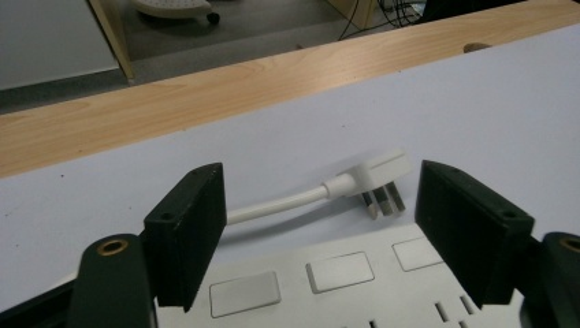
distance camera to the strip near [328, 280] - 0.134 m
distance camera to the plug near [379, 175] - 0.164 m
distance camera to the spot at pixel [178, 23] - 1.588 m
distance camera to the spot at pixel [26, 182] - 0.189 m
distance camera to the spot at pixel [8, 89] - 1.148 m
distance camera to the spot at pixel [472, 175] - 0.208 m
